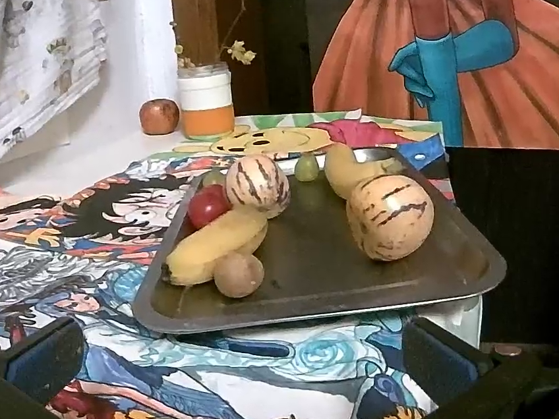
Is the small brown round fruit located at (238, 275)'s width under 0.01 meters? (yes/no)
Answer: No.
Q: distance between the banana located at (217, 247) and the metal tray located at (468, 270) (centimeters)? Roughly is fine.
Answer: About 15 centimeters.
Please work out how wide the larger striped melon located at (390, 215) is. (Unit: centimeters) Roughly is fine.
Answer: About 5 centimeters.
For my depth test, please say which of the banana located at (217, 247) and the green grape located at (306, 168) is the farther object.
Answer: The green grape.
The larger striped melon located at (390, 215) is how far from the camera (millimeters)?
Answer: About 267 millimeters.
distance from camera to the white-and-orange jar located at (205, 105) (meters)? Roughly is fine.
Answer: About 0.72 meters.
